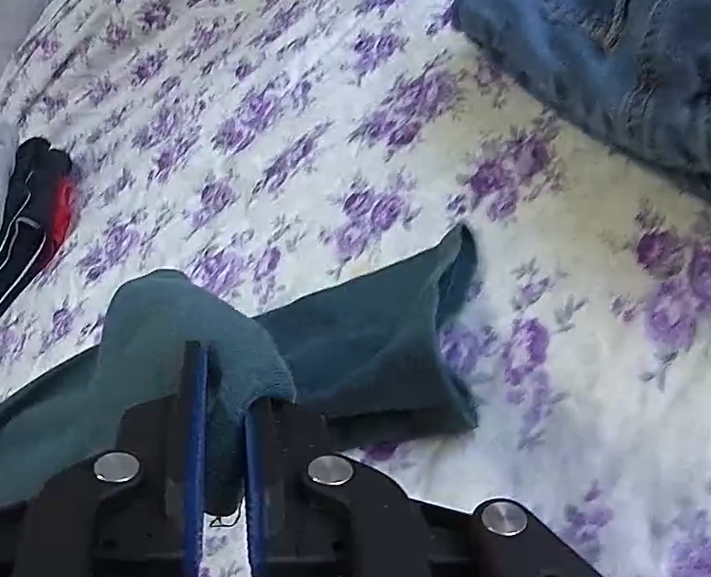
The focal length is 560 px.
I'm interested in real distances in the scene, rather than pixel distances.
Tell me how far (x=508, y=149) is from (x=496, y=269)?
6.7 centimetres

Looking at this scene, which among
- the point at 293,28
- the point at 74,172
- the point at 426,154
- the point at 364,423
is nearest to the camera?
the point at 364,423

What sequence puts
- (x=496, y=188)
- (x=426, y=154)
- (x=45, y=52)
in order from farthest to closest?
(x=45, y=52) > (x=426, y=154) > (x=496, y=188)

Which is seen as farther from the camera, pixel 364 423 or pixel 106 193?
pixel 106 193

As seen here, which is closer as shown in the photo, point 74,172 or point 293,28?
point 293,28

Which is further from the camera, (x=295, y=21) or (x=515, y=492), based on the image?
(x=295, y=21)

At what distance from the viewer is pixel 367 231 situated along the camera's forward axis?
0.28 metres

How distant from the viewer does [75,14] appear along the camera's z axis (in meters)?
0.70

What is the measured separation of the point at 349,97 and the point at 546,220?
19.5 centimetres

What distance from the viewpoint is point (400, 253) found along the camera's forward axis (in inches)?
10.05

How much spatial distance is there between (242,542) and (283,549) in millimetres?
167

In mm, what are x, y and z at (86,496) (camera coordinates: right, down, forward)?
(-35, 30, 67)

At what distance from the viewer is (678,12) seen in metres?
0.14

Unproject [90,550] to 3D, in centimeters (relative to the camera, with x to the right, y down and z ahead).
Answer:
(-3.0, 3.4, 5.9)

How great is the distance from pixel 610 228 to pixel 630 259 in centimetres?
1.7

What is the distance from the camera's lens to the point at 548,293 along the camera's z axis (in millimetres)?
199

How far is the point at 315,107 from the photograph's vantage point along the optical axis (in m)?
0.38

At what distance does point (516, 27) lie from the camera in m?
0.22

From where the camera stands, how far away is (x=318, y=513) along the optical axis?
0.248 feet

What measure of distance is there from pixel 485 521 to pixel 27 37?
942 mm

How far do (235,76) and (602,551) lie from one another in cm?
48.9

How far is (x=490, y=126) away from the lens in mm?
267

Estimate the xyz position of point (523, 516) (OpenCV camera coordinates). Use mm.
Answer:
(25, 32, 73)
